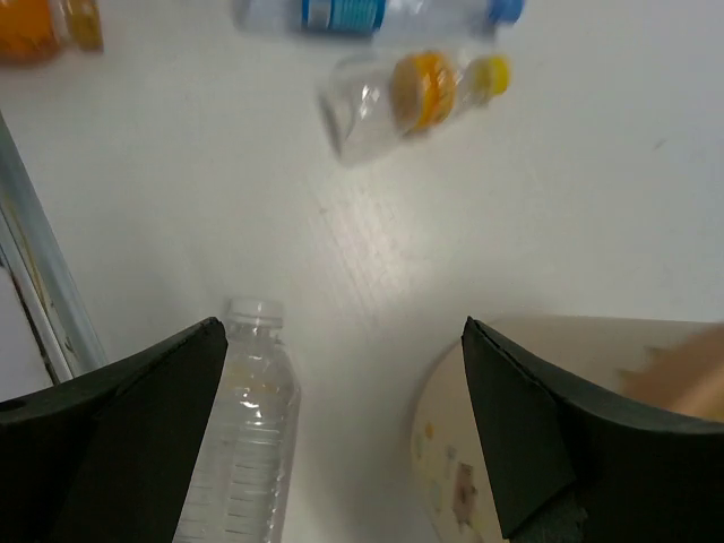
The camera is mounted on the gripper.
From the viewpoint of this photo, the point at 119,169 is 35.3 cm away.
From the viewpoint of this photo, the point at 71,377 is 34.1 cm away.
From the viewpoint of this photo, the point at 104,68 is 35.5 cm away.
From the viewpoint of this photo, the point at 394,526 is 37.5 cm away.
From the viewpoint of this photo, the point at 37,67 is 34.7 cm away.
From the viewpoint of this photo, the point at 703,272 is 43.1 cm away.
